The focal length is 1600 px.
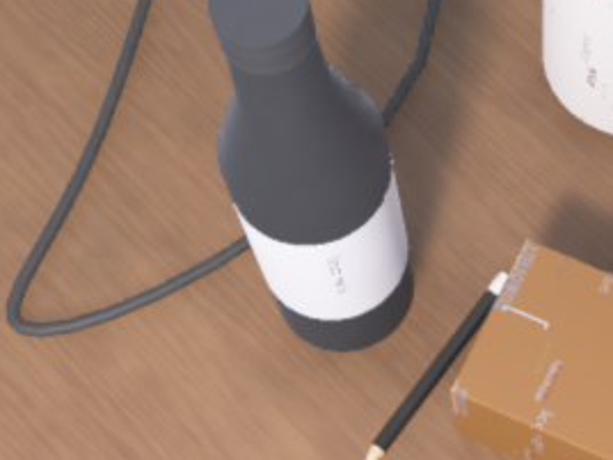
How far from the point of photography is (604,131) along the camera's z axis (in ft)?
2.350

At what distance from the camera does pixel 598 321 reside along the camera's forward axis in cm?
61.8

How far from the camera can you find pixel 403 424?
2.193 feet

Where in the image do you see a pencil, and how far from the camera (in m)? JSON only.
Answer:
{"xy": [435, 371], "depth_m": 0.674}

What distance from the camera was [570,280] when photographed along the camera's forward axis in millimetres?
627

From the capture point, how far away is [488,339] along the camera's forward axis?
0.621 meters

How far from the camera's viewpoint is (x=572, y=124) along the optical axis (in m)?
0.720
